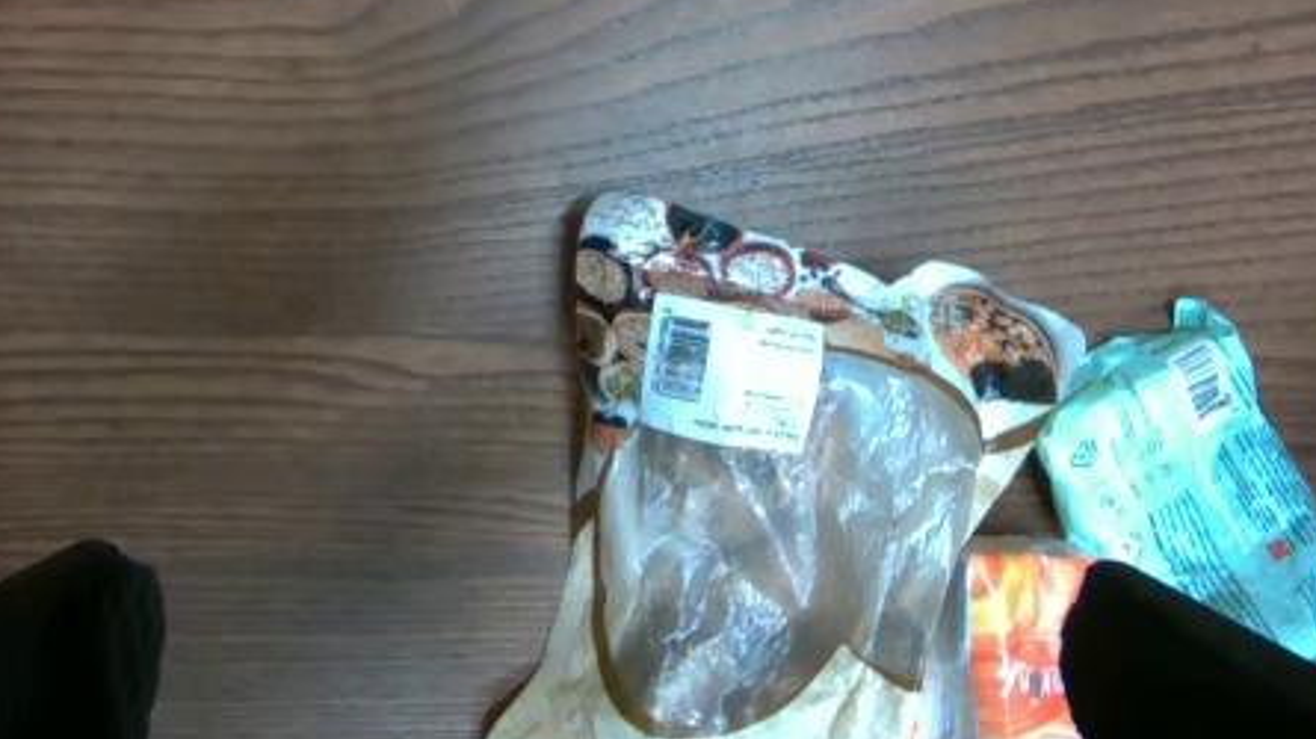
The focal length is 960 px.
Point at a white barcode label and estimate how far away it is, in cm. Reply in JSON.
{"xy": [734, 359], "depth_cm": 27.0}
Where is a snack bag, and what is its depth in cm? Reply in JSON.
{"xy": [1181, 492], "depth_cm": 31.2}
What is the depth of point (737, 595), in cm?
28.3
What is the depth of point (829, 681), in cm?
27.5
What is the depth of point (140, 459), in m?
0.30
